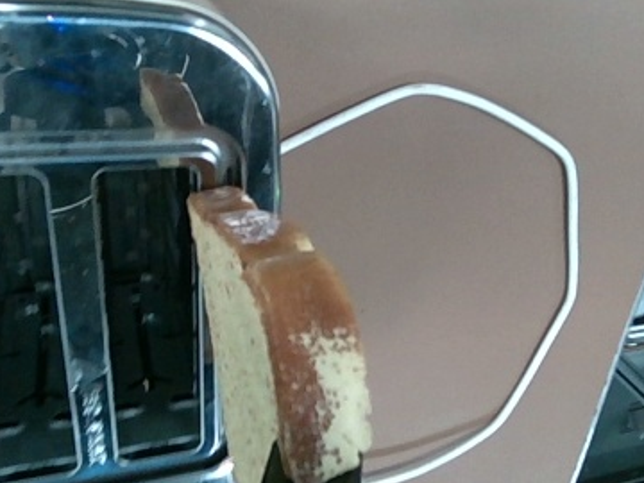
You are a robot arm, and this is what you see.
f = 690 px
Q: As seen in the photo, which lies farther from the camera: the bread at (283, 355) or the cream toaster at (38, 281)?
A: From the camera's viewpoint, the farther of the bread at (283, 355) and the cream toaster at (38, 281) is the cream toaster.
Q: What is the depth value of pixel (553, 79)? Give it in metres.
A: From the lens, pixel (553, 79) is about 0.498 m away.
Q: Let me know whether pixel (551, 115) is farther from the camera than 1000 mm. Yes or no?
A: No
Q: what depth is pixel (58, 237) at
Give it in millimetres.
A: Pixel (58, 237) lies at roughly 251 mm from the camera.
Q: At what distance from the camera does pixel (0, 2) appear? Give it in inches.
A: From the lens, pixel (0, 2) is about 8.4 in away.
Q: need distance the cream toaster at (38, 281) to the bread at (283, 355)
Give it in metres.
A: The 3D distance between the cream toaster at (38, 281) and the bread at (283, 355) comes to 0.181 m.
